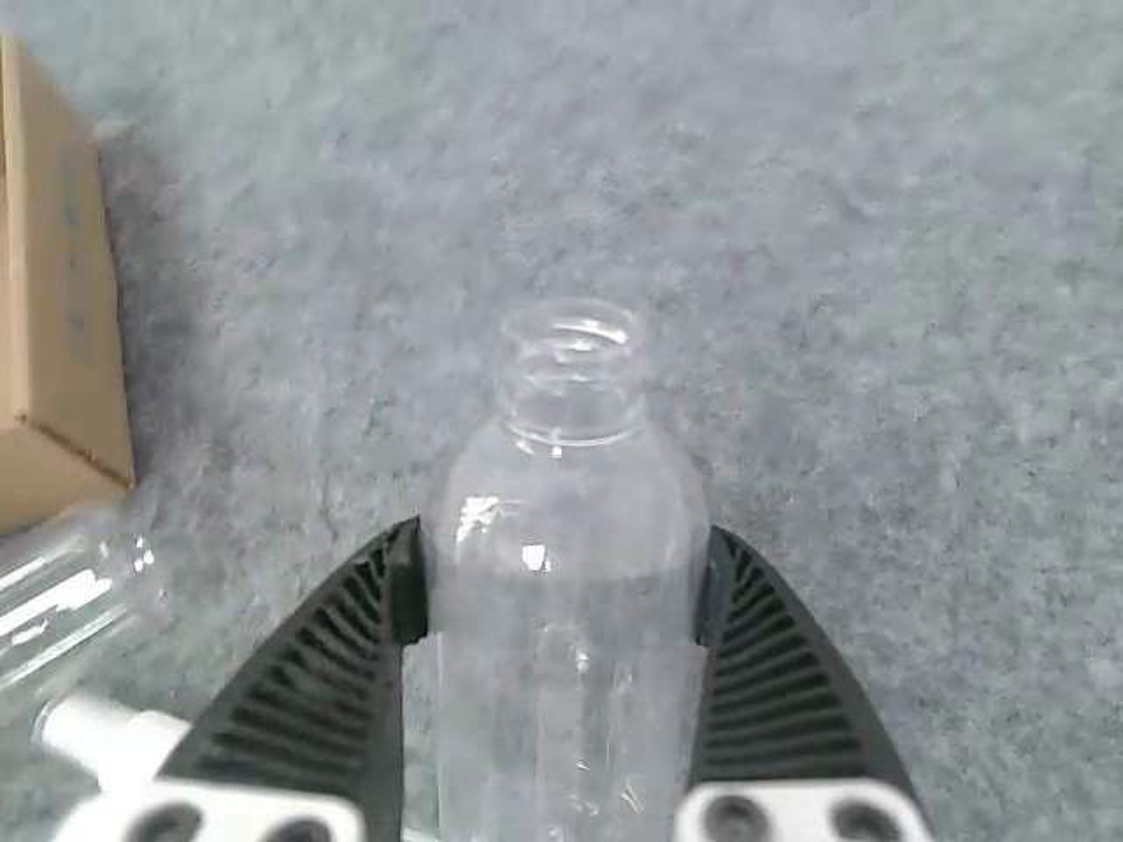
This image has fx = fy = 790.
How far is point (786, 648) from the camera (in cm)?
10.2
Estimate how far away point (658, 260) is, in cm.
26.4
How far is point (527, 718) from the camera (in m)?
0.13
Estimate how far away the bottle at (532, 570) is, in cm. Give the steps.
Physical span ≈ 4.3 cm
Endpoints: (429, 570), (700, 570)
Span in the image = 700 − 429 = 271 px
Depth = focal length × physical span ÷ span in the image = 790 × 4.3 ÷ 271 = 12.5 cm
